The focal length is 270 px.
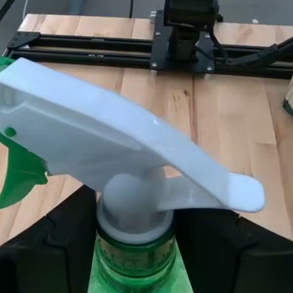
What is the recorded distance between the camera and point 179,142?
7.6 centimetres

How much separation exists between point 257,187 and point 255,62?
0.525 metres

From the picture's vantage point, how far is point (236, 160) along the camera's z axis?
1.512 ft

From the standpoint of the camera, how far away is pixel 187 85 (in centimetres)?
55.4

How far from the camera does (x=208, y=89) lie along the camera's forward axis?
0.551 m

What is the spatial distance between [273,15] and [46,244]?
270.9 centimetres

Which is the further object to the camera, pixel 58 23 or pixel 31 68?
pixel 58 23

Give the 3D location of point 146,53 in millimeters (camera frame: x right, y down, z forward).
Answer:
(-2, -200, 590)

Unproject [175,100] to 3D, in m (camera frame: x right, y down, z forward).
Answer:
(0.054, -0.088, 0.530)

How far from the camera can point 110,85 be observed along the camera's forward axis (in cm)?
54.3

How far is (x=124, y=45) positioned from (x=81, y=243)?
1.877ft

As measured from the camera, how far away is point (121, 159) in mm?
72

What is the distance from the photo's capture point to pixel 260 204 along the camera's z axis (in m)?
0.078

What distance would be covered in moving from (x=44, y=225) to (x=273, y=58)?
1.861ft

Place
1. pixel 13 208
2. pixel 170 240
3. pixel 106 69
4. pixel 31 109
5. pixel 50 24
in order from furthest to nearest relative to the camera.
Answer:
1. pixel 50 24
2. pixel 106 69
3. pixel 13 208
4. pixel 170 240
5. pixel 31 109

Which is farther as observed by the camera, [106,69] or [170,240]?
[106,69]

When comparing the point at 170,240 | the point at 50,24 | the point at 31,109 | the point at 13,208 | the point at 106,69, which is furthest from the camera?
the point at 50,24

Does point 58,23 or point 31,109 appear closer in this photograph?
point 31,109

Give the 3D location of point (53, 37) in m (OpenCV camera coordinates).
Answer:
(-0.213, -0.247, 0.594)

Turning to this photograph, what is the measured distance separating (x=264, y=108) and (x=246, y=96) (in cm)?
3.9

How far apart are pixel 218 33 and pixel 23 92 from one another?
2.180ft

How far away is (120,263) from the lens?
8.7 centimetres

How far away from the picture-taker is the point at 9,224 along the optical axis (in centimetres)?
37.1
